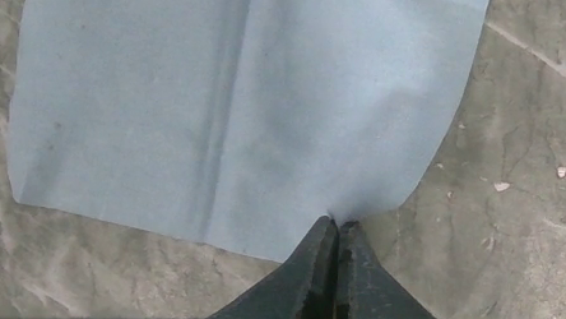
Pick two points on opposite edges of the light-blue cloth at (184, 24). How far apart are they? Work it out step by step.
True size ≈ 13.2 cm
Opposite edges: (27, 0), (469, 68)
Size in the image = √((469 − 27)² + (68 − 0)²) = 447 px
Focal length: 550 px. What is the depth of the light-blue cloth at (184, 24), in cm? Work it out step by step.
Distance from the camera = focal length × true size / size in the image = 550 × 13.2 / 447 = 16.2 cm
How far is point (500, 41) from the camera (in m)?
0.156
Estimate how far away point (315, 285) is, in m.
0.096
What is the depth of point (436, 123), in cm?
15.9
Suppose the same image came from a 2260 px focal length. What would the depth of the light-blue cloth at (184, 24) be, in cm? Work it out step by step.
Distance from the camera = focal length × true size / size in the image = 2260 × 13.2 / 447 = 66.7 cm
